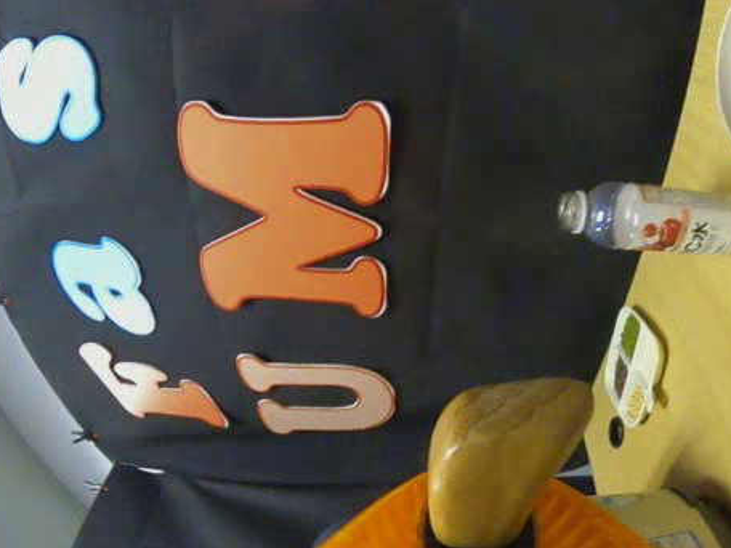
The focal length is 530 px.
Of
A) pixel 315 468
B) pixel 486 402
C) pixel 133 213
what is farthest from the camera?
pixel 315 468

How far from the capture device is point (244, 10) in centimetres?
59.3

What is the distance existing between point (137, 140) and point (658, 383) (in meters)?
0.863

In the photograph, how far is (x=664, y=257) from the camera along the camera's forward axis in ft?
1.936

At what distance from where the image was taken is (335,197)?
731 mm

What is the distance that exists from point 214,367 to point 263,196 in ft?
1.520

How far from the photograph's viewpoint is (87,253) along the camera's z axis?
0.902 metres

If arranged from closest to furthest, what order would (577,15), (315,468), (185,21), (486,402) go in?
(486,402)
(577,15)
(185,21)
(315,468)

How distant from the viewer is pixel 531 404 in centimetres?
9.8

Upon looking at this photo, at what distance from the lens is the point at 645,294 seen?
657 mm

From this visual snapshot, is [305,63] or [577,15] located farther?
[305,63]

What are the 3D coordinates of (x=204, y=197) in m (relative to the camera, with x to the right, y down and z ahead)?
(-0.258, -0.129, 0.776)

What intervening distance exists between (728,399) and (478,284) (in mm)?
440

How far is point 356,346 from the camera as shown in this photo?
904 millimetres

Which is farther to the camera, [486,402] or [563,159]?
[563,159]

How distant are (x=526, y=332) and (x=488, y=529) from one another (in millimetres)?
772

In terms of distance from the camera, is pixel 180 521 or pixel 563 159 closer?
pixel 563 159

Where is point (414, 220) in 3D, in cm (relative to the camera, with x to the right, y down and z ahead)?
(6.9, -8.7, 73.2)

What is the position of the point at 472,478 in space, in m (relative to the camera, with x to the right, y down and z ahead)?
(0.019, 0.046, 0.093)

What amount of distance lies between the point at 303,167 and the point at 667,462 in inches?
25.90

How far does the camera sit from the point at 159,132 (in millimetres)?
724

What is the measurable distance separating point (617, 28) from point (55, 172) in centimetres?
95.7

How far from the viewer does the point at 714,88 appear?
17.01 inches
